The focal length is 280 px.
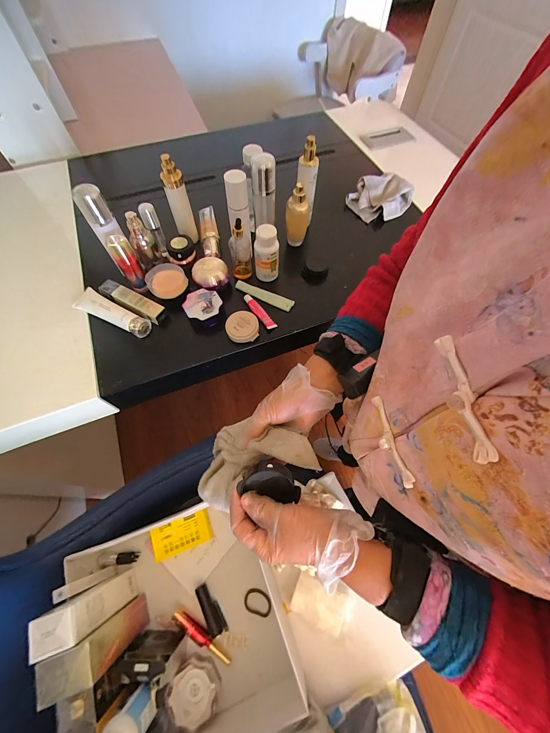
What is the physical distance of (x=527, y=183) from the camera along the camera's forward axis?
0.556 ft

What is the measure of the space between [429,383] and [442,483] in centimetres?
7.1

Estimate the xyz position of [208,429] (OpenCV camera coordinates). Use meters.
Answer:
(-0.303, 0.289, 1.266)

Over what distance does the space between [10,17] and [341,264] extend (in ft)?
3.259

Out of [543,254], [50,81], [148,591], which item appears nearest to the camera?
[543,254]

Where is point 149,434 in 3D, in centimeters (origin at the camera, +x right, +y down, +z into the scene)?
(-52.1, 28.1, 115.3)

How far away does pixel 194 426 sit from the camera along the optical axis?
1244 millimetres

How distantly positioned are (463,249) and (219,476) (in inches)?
13.09

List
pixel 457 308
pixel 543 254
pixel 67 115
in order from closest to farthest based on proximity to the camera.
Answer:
pixel 543 254
pixel 457 308
pixel 67 115

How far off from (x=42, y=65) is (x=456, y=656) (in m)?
1.424

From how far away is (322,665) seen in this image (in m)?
0.456

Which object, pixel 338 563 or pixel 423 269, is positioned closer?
pixel 423 269

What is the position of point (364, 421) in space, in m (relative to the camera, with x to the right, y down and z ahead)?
(0.092, 0.057, 0.286)

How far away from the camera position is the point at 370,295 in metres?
0.346

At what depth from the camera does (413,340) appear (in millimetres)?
228

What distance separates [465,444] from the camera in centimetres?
17.4

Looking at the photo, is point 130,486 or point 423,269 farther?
point 130,486

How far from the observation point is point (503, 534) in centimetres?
15.8

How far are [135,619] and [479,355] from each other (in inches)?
25.10

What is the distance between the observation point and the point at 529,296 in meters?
0.142

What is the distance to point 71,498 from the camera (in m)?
0.973

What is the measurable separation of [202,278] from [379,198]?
527 millimetres

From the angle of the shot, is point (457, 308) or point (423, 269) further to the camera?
point (423, 269)
